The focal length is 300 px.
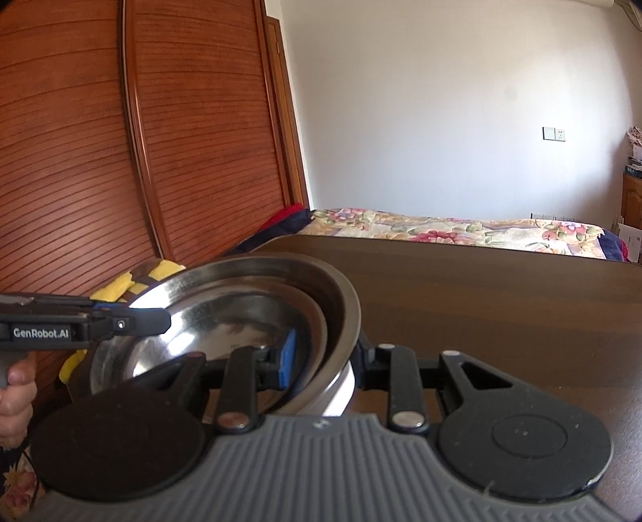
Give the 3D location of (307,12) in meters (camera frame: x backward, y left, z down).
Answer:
(-1.798, 0.122, -2.068)

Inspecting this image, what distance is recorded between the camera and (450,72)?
158.2 centimetres

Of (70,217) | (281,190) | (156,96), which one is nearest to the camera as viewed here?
(70,217)

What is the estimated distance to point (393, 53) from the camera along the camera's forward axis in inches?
66.94

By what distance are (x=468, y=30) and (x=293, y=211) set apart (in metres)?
1.746

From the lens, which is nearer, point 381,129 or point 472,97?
point 472,97

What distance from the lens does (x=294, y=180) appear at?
1453 mm

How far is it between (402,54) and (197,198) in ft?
5.730

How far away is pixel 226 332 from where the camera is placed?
18.7 centimetres

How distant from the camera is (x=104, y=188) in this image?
2.296 feet

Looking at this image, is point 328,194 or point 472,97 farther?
point 328,194

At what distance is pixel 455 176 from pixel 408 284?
6.122ft

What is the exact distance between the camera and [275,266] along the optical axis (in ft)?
0.636

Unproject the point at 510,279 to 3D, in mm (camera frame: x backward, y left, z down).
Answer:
(-313, -231, 19)

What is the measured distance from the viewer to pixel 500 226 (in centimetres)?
115.5

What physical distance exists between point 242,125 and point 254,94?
0.608 ft

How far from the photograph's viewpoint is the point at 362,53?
1800 millimetres

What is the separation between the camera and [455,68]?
1549 millimetres

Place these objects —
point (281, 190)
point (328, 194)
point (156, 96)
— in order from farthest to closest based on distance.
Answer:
1. point (328, 194)
2. point (281, 190)
3. point (156, 96)

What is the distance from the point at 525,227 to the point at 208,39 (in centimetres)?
155.0

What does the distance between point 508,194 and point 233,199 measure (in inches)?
69.60

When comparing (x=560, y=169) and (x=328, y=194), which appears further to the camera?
(x=328, y=194)

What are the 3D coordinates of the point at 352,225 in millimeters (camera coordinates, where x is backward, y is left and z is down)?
(-1374, -140, -177)
